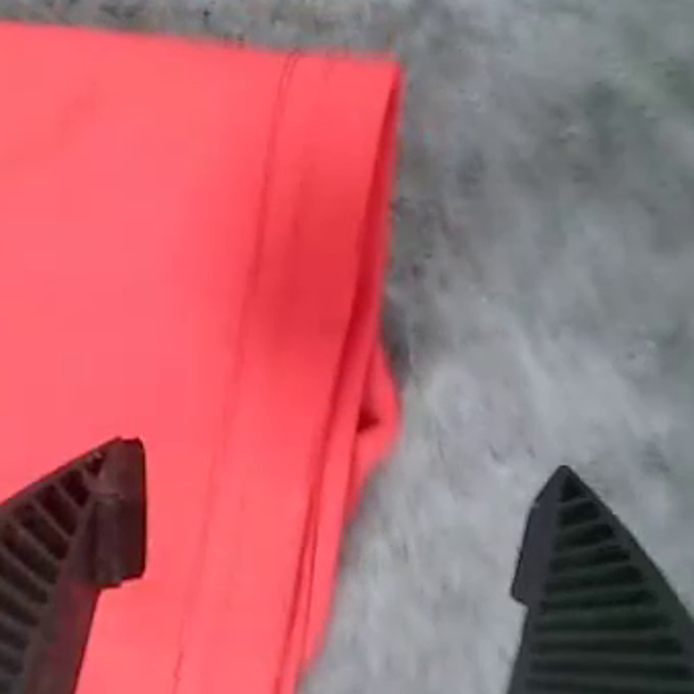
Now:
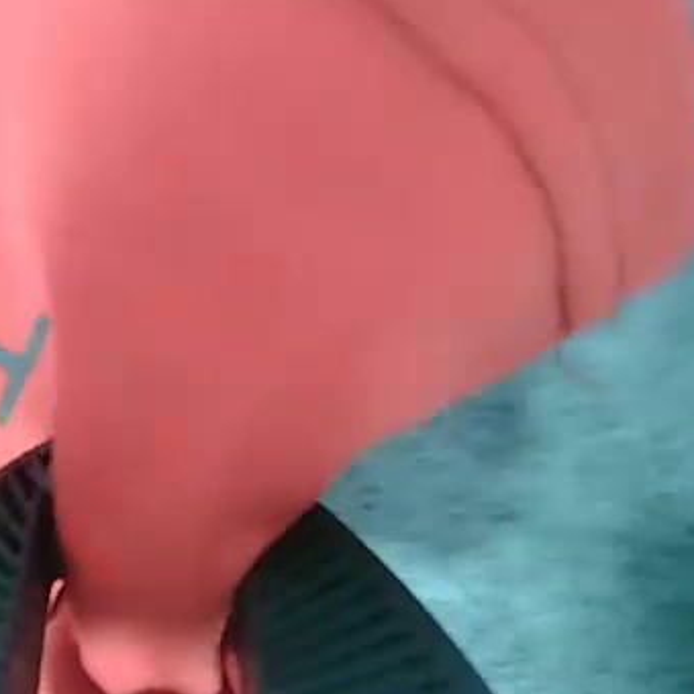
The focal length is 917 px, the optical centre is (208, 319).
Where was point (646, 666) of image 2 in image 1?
out of view
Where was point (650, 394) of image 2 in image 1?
out of view
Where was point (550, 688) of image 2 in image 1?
hidden
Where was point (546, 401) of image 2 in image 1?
out of view
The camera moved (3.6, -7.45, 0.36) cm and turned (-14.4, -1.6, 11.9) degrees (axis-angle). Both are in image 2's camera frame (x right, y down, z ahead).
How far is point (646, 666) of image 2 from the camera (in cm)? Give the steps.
Match in image 1: out of view, so can't triangulate
Depth by eye ≈ 19.4 cm
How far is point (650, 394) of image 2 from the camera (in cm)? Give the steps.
Match in image 1: out of view, so can't triangulate
Depth by eye ≈ 16.5 cm
